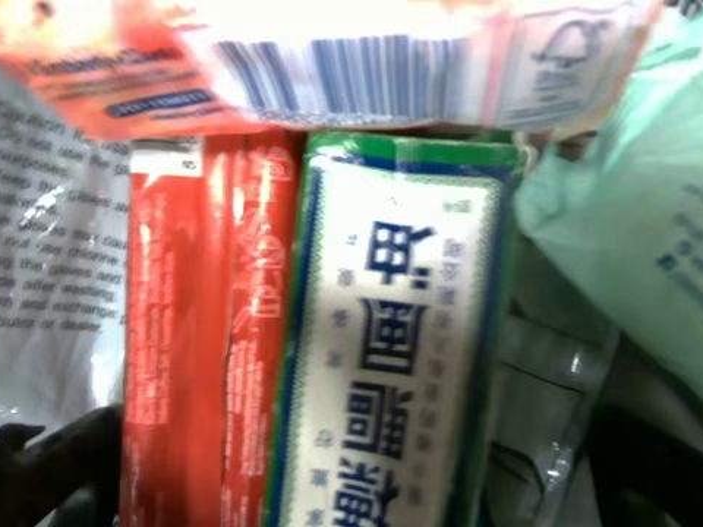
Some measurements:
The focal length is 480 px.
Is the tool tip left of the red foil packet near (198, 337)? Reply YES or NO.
NO.
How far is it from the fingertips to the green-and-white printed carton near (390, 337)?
Approximately 4 cm.
